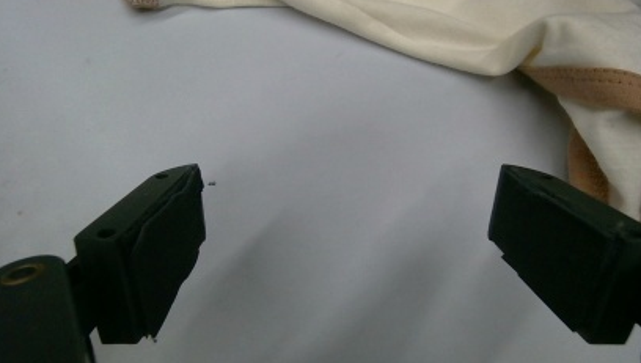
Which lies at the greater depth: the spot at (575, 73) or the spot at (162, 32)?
The spot at (162, 32).
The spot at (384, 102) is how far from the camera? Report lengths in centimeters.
14.5 centimeters.
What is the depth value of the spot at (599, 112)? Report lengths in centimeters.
13.3 centimeters.
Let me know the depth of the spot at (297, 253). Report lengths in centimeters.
11.7 centimeters.
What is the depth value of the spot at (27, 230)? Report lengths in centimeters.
11.7 centimeters.
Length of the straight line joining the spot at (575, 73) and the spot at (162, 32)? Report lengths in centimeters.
17.9 centimeters.
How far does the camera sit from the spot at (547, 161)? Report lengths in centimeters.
13.5 centimeters.
